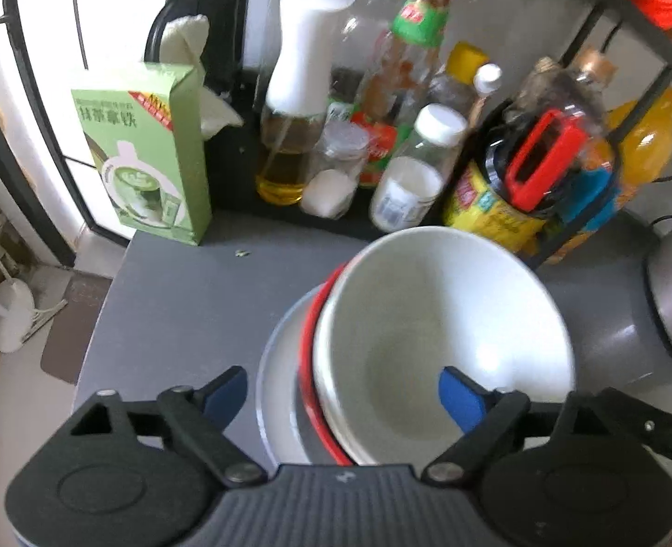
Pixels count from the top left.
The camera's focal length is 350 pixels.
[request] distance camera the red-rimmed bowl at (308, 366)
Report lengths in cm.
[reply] 15.7 cm from the camera.
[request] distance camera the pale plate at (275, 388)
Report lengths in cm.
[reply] Around 22.4 cm.
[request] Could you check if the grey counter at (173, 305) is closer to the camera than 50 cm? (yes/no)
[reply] Yes
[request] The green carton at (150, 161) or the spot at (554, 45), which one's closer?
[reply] Looks like the green carton at (150, 161).
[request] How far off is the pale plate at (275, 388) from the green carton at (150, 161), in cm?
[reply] Close to 18.7 cm.
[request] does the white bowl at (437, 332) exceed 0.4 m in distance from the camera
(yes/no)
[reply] No
